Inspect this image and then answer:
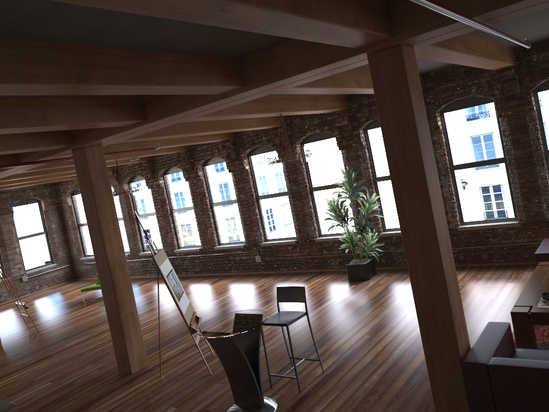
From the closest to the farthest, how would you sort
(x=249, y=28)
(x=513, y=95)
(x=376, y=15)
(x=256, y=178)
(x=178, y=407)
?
(x=249, y=28) < (x=376, y=15) < (x=178, y=407) < (x=513, y=95) < (x=256, y=178)

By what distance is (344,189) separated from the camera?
8.86 m

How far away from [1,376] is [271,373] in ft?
15.1

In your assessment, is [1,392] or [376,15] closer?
[376,15]

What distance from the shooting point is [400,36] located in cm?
365

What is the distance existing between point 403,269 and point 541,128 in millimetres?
3358

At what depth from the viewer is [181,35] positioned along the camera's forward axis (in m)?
3.46

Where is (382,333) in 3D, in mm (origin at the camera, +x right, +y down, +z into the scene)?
(1365, 1613, 6374)

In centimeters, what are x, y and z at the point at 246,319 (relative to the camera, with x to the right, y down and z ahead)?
(-28, 112, 496)

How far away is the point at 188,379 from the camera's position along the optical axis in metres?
6.16

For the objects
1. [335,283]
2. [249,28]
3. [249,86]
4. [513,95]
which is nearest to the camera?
[249,28]

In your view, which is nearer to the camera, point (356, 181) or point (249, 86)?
point (249, 86)

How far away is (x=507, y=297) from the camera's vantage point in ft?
22.2

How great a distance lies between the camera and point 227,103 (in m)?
5.14

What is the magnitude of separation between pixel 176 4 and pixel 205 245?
34.2 ft

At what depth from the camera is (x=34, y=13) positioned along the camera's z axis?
2.57 m

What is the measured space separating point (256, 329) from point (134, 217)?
9675 millimetres

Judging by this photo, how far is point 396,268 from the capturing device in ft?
30.8

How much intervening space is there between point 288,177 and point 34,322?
6.44m

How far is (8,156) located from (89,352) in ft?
10.9

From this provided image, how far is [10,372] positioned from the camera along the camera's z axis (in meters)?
7.85

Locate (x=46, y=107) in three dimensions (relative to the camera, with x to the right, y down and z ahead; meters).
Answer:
(-2.11, -0.91, 4.55)

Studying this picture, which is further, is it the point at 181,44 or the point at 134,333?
the point at 134,333
